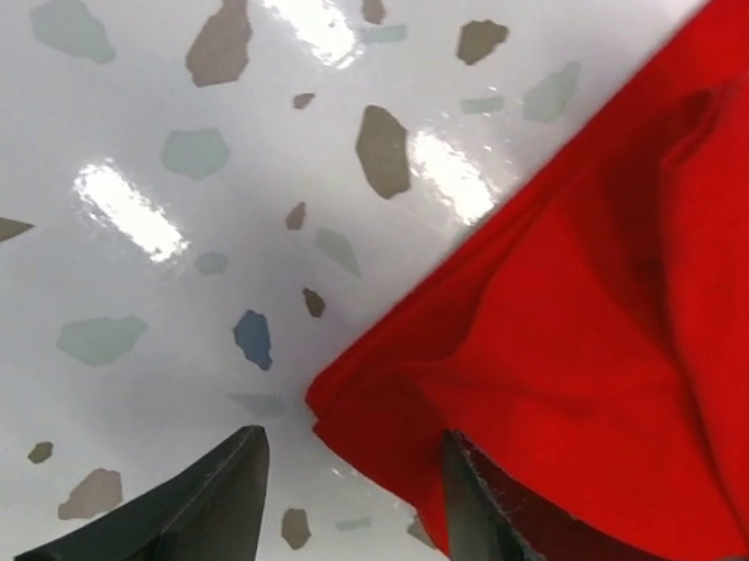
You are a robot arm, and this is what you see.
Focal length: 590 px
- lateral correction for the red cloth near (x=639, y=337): Right.
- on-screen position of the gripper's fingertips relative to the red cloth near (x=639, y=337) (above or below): Below.
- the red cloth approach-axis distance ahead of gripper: 2.6 cm.
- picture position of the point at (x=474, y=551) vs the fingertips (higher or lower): Lower.
